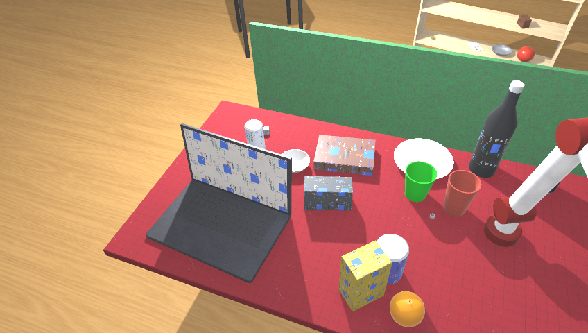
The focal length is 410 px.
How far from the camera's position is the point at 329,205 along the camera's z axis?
1.12m

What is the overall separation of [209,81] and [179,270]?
1837 mm

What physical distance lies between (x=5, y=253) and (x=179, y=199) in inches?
46.12

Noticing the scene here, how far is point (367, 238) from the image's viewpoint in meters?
1.07

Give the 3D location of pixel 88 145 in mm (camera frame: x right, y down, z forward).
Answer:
(-1140, -117, 2275)

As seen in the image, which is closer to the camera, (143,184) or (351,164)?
(351,164)

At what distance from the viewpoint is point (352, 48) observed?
150.0 cm

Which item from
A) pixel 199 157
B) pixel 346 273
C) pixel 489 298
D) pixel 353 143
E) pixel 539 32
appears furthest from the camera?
pixel 539 32

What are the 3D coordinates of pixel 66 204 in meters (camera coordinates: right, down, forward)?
(-1.099, 0.183, 1.986)

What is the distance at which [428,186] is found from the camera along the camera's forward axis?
1085mm

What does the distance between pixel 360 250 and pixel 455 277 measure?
0.28 metres

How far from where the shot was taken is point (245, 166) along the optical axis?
107.3cm

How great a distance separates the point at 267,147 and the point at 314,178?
0.27 m

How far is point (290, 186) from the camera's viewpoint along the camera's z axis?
3.429 feet

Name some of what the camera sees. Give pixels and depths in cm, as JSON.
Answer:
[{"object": "book", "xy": [344, 155], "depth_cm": 123.7}, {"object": "cup", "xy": [420, 175], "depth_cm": 115.4}, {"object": "plate", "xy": [424, 154], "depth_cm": 126.8}]

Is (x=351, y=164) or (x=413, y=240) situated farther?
(x=351, y=164)

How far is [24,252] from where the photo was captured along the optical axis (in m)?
1.80

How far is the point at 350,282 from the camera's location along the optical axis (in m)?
0.87
